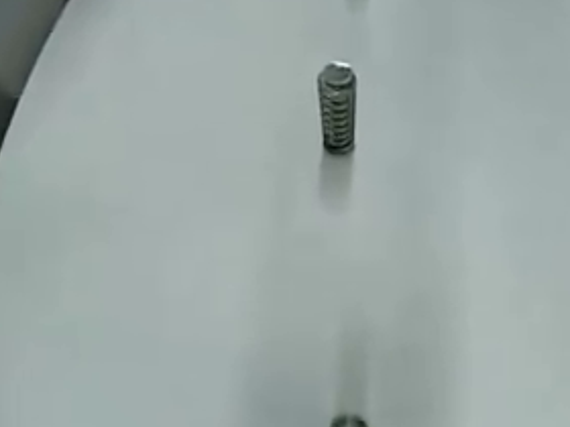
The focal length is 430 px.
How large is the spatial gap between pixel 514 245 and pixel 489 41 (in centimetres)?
13.4

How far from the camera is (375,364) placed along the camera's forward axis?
177mm

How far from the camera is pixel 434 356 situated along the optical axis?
174 millimetres

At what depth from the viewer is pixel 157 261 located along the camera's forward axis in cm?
20.7

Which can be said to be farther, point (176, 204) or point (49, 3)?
point (49, 3)

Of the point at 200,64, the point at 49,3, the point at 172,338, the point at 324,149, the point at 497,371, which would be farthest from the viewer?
the point at 49,3

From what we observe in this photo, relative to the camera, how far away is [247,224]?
0.681 feet

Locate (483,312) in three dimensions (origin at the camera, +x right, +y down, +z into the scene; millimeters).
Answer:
(90, 44, 178)

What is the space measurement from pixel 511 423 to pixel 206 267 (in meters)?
0.161

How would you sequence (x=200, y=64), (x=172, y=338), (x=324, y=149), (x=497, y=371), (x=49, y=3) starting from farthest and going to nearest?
(x=49, y=3), (x=200, y=64), (x=324, y=149), (x=172, y=338), (x=497, y=371)

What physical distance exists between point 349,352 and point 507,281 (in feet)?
0.271

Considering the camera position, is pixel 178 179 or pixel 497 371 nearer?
pixel 497 371

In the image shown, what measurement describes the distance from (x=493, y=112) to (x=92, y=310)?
238 millimetres

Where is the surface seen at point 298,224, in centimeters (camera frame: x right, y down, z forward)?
(0.6, 0.5, 20.4)

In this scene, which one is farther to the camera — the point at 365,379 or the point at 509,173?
the point at 509,173

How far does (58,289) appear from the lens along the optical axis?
21.0 centimetres

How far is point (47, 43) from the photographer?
0.285 m

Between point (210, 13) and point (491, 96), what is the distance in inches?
7.29

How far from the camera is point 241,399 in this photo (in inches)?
7.03

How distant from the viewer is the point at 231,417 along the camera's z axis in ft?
0.578

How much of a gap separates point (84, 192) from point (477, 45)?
24.7 centimetres

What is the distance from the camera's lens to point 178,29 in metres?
0.264

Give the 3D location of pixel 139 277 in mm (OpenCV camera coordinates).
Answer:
(-73, 30, 205)
